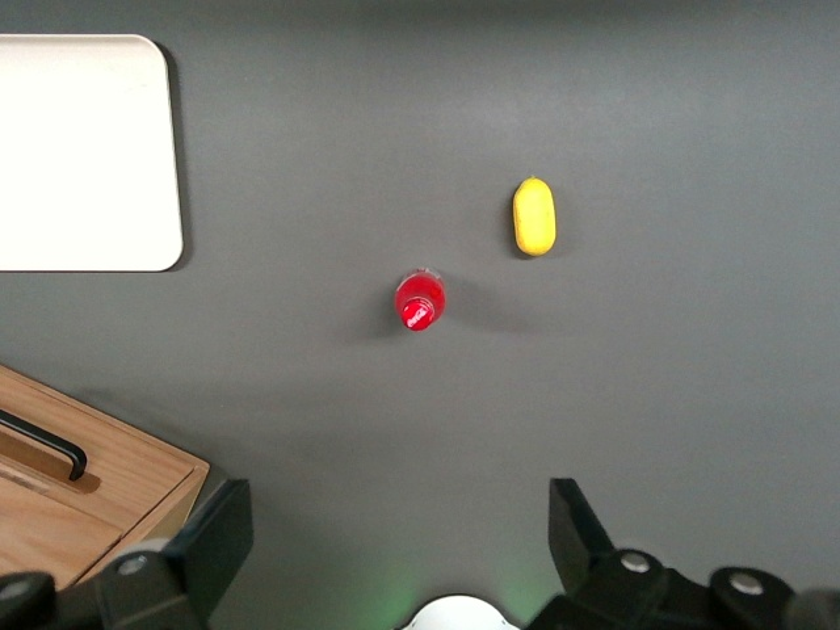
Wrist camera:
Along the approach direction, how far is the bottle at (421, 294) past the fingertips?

367 mm

